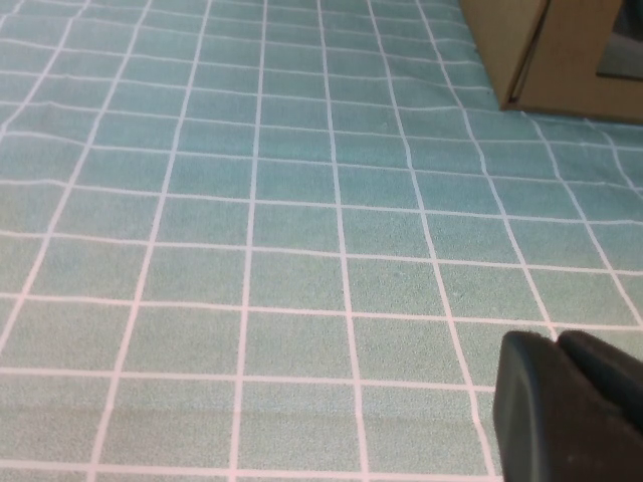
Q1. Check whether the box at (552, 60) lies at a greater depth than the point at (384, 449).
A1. yes

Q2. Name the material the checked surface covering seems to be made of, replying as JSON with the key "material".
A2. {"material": "fabric"}

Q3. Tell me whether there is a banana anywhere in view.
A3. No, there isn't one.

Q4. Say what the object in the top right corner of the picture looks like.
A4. It looks like part of a brown cardboard box.

